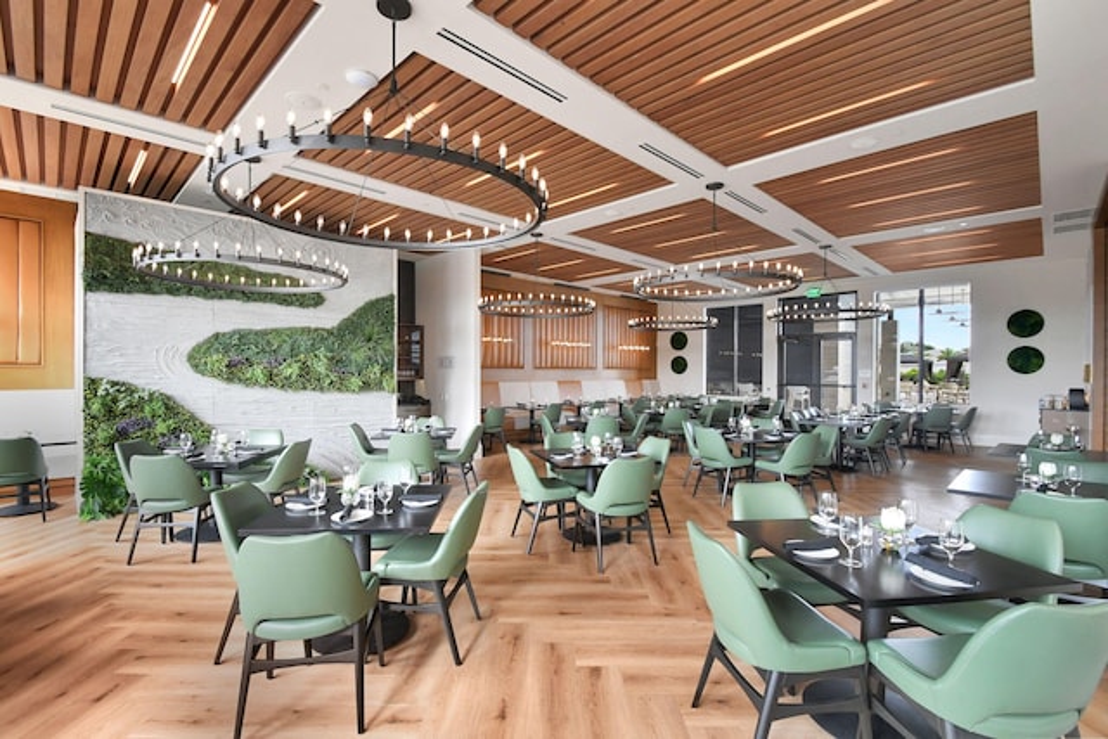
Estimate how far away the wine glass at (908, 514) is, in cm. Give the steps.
Endpoints: (903, 499), (912, 531)
Physical span ~ 17.3 cm
Apparent span = sqrt((912 - 903)**2 + (531 - 499)**2) = 33 px
Focal length ~ 530 px
Distance from the camera = focal length * physical span / apparent span = 530 * 17.3 / 33 = 277.8 cm
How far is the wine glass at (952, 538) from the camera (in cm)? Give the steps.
Endpoints: (951, 520), (951, 561)
Physical span ~ 20.2 cm
Apparent span = 561 - 520 = 41 px
Distance from the camera = focal length * physical span / apparent span = 530 * 20.2 / 41 = 261.1 cm
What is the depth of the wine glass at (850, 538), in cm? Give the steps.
Endpoints: (850, 515), (851, 568)
Physical span ~ 26.4 cm
Apparent span = sqrt((851 - 850)**2 + (568 - 515)**2) = 53 px
Distance from the camera = focal length * physical span / apparent span = 530 * 26.4 / 53 = 264.0 cm
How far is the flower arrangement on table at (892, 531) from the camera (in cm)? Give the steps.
Endpoints: (892, 505), (896, 551)
Physical span ~ 22.8 cm
Apparent span = sqrt((896 - 892)**2 + (551 - 505)**2) = 46 px
Distance from the camera = focal length * physical span / apparent span = 530 * 22.8 / 46 = 262.7 cm
